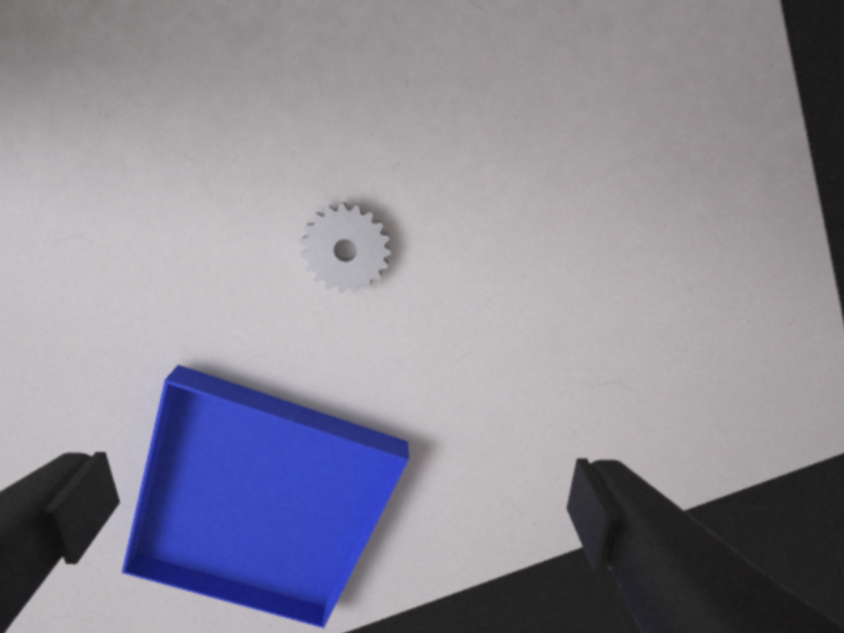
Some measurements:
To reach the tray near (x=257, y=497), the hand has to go left.
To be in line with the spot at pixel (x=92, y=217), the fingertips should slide 169 millimeters left.
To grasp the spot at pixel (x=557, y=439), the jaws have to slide right.
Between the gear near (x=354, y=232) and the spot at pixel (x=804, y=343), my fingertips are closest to the gear near (x=354, y=232).
